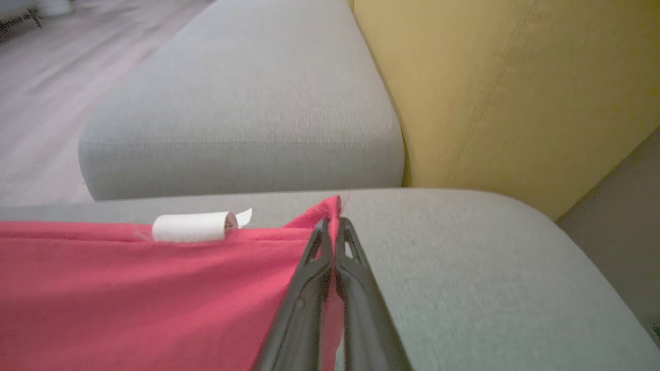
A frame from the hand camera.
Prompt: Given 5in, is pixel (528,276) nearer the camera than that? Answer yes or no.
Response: No

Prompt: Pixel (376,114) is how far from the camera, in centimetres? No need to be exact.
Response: 44cm

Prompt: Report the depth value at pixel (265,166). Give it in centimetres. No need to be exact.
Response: 40cm

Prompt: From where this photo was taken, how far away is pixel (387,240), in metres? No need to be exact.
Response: 0.24m

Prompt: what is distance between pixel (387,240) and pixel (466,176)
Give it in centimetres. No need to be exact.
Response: 22cm

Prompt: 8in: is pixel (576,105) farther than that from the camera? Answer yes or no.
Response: Yes

